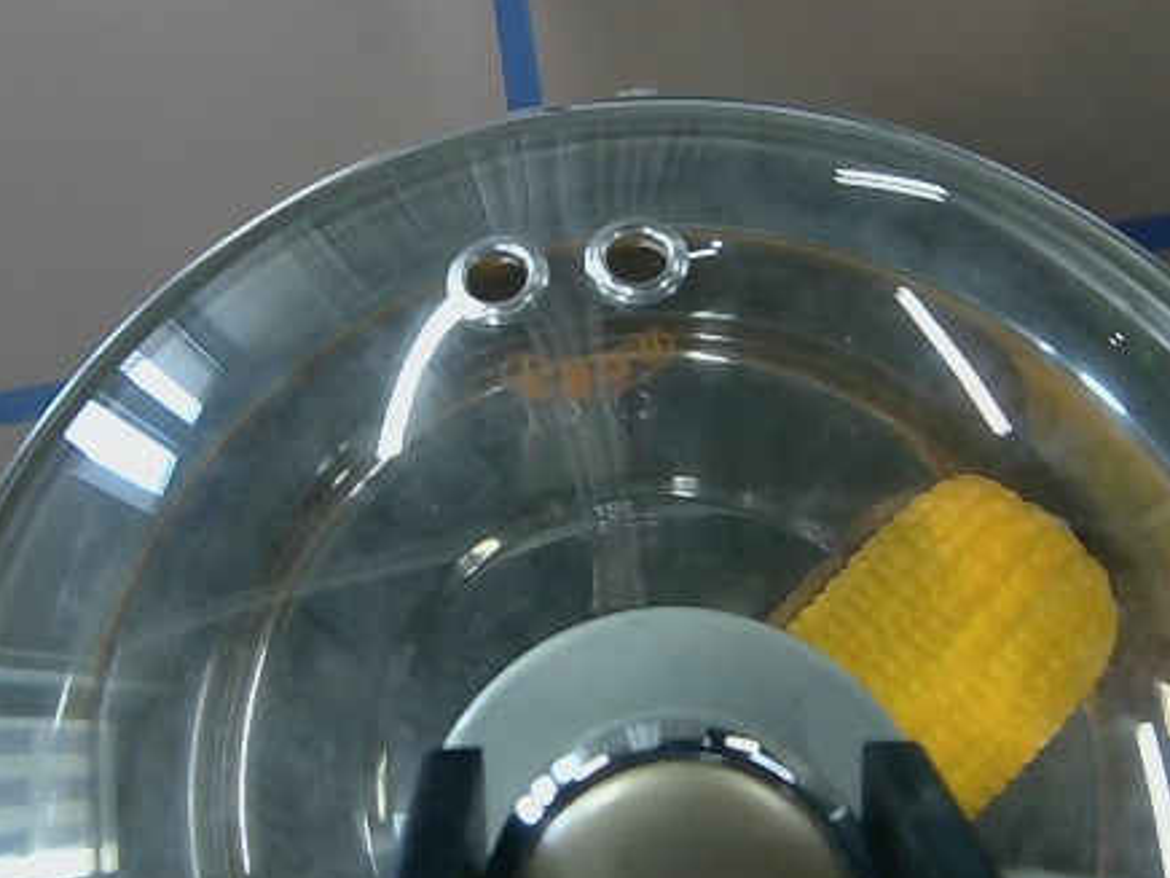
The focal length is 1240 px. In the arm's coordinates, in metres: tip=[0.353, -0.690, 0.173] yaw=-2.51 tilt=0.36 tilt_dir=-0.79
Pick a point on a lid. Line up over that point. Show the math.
Lid: at (551, 369)
Where the gripper would land: (672, 812)
Gap right in the picture ≈ -0.021 m
Gap up in the picture ≈ 0.077 m
Picture right, in the arm's axes = (cos(yaw), sin(yaw)) = (cos(-2.51), sin(-2.51)) = (-0.807, -0.590)
Picture up, in the arm's axes = (-sin(yaw), cos(yaw)) = (0.590, -0.807)
Move = gap right · picture right + gap up · picture up = -0.021 · (-0.807, -0.590) + 0.077 · (0.590, -0.807) = (0.062, -0.050) m
New position = tip + move = (0.353, -0.690) + (0.062, -0.050) = (0.415, -0.740) m
Distance to move = √(0.062² + (-0.050)²) = 0.080 m
Lined up to begin with (within 0.02 m)? 0.080 ≥ 0.02, so no
